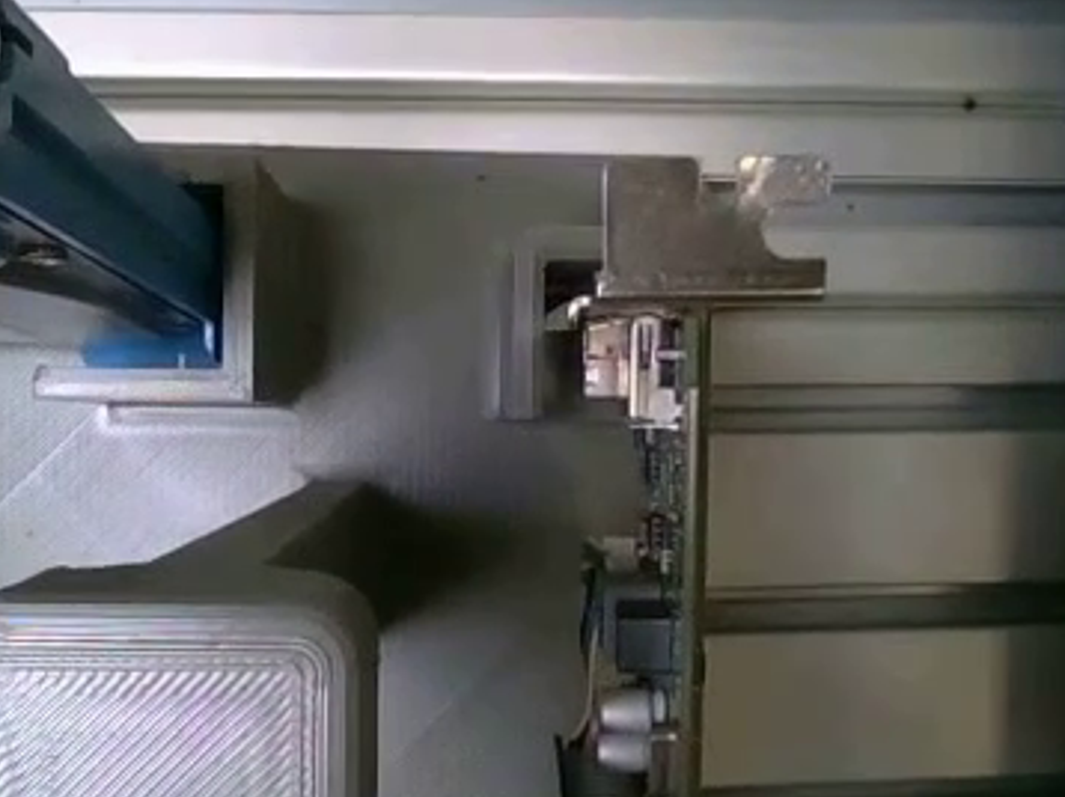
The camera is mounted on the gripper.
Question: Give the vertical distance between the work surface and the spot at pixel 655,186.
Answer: around 0.125 metres

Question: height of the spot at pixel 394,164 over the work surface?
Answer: around 0.000 metres

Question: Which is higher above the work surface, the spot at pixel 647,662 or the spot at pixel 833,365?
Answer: the spot at pixel 647,662

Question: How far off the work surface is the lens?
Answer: around 0.221 metres

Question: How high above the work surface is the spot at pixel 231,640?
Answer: around 0.142 metres

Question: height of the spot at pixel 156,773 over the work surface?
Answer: around 0.142 metres

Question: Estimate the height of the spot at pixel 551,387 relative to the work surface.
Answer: around 0.038 metres

